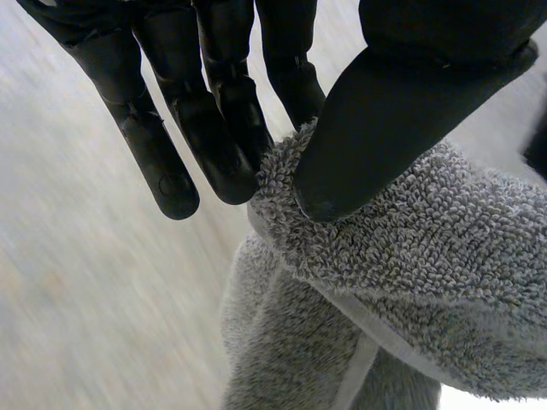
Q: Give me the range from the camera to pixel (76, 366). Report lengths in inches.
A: 20.2 in, roughly.
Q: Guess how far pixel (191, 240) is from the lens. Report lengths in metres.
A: It's 0.615 m away.
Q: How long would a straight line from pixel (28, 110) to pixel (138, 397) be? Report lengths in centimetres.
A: Approximately 52.1 cm.
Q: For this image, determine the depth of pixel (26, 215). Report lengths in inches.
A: Roughly 21.3 in.
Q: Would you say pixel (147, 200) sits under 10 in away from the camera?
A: No.
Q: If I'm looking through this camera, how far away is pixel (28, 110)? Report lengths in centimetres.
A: I'd say 58.1 cm.
